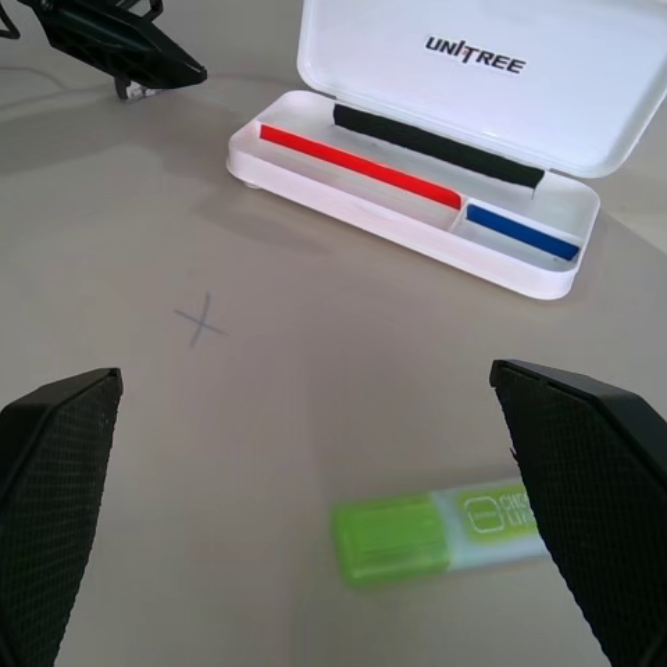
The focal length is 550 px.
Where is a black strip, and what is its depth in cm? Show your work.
Pixel: (432, 147)
Opposite edges: (334, 112), (538, 180)
Size in pixels = √((538 - 334)² + (180 - 112)²) = 215 px
Real size ≈ 13.2 cm
Depth = focal length × real size / size in pixels = 550 × 13.2 / 215 = 33.8 cm
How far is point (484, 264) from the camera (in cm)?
26.5
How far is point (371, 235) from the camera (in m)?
0.30
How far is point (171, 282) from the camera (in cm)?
27.1
